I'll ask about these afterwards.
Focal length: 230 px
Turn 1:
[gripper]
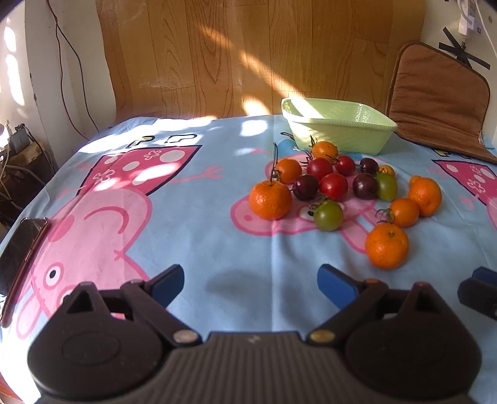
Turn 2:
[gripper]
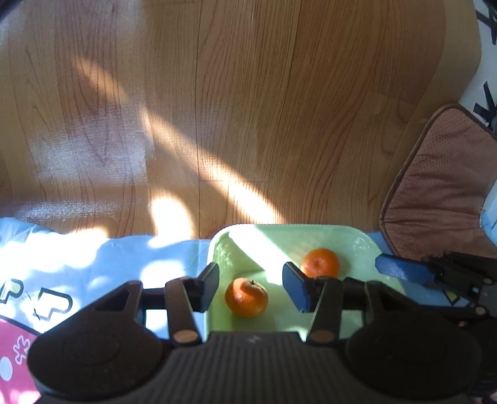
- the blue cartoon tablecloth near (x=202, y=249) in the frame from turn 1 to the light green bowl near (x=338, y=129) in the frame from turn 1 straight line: 0.227 metres
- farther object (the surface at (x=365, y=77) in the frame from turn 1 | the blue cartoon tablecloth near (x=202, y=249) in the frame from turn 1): the surface at (x=365, y=77) in the frame from turn 1
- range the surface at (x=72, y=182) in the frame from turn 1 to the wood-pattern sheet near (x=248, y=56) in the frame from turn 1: 0.425 metres
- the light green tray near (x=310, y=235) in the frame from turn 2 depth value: 0.239 metres
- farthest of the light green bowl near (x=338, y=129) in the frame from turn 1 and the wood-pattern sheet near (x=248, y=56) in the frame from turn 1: the wood-pattern sheet
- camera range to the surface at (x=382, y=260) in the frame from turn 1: 0.154 metres
